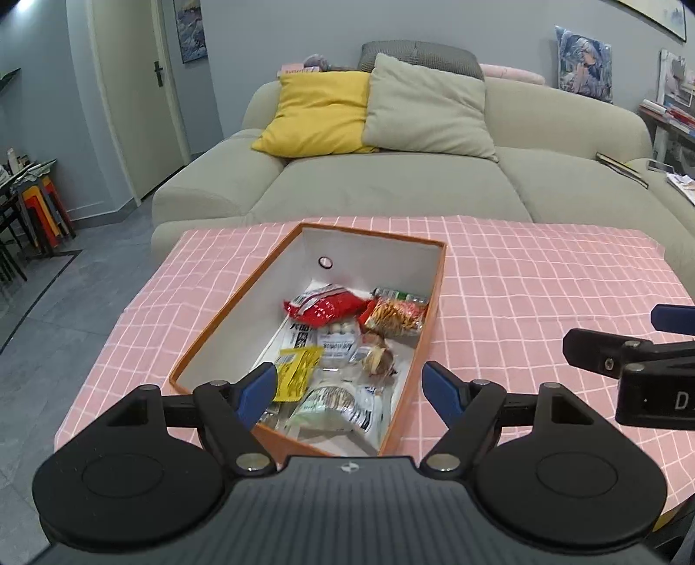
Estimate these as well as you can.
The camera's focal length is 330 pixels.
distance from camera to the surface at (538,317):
16.8 inches
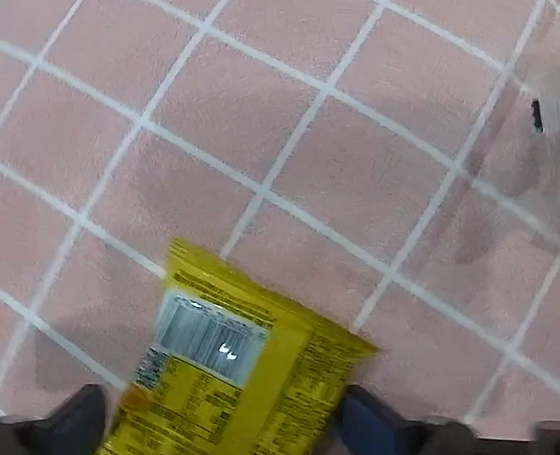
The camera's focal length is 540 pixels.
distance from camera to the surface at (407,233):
5.9 inches
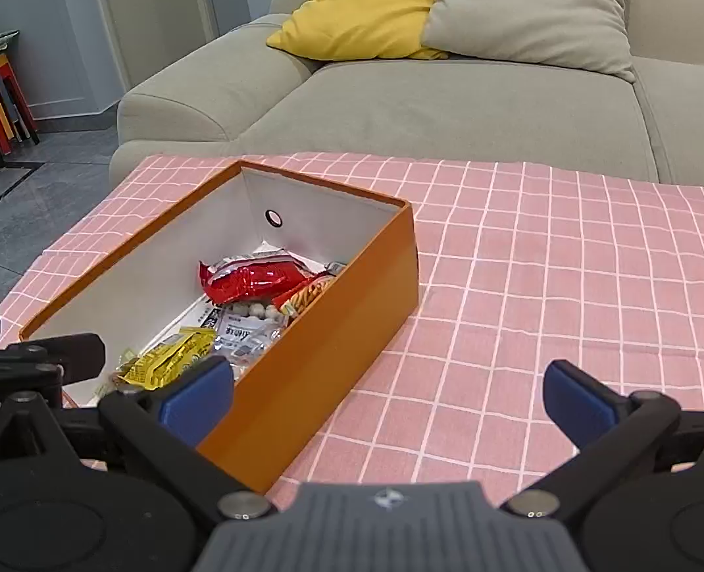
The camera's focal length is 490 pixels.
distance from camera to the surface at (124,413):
3.2 inches
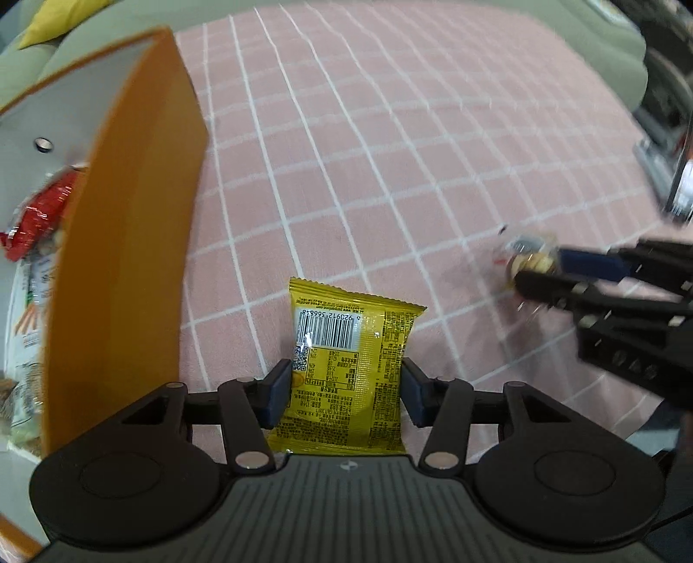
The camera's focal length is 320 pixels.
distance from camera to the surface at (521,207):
8.9 inches
